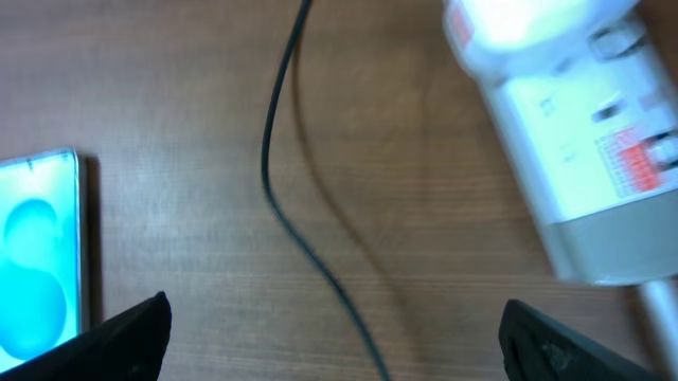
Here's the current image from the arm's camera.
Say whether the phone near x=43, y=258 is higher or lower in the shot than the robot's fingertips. Higher.
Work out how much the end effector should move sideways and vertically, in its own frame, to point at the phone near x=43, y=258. 17.3 cm to the left / 5.0 cm down.
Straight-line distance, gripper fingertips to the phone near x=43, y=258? 20.3 cm.
